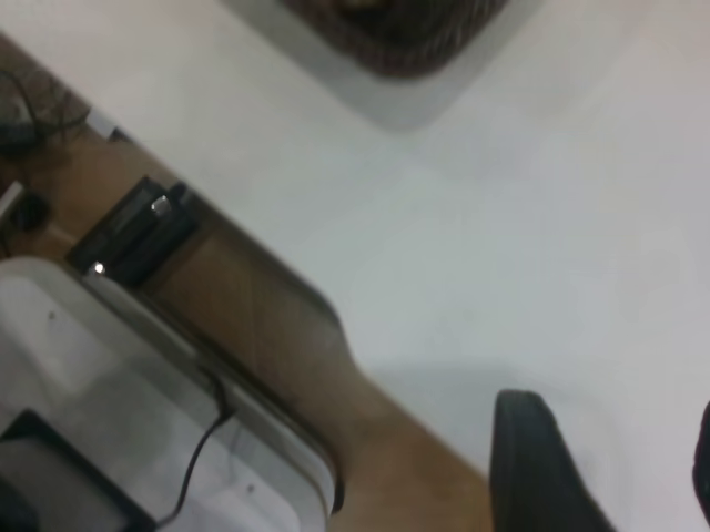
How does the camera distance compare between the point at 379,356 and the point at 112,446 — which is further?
the point at 112,446

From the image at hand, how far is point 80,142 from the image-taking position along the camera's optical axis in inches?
57.35

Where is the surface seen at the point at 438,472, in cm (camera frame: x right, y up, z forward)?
(17.4, -39.1, 131.7)

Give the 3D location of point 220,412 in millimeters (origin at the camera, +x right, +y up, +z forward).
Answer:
(-149, -163, 781)

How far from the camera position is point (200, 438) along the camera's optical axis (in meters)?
0.76

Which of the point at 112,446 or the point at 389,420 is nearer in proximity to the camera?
the point at 112,446

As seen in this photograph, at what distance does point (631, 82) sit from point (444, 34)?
0.17 meters

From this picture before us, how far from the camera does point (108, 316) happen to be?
801mm

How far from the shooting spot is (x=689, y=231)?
44.8 centimetres

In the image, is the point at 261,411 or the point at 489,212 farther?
the point at 261,411

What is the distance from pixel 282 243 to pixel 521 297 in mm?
164

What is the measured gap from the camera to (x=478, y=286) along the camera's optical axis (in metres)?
0.45

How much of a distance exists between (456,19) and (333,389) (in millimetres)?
1048

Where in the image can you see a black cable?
(205, 432)

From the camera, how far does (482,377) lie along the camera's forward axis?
1.451 feet

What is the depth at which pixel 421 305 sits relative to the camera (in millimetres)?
449

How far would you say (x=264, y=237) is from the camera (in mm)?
458

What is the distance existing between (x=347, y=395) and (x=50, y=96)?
0.90 m

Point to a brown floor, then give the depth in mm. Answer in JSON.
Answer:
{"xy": [265, 333], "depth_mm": 1372}
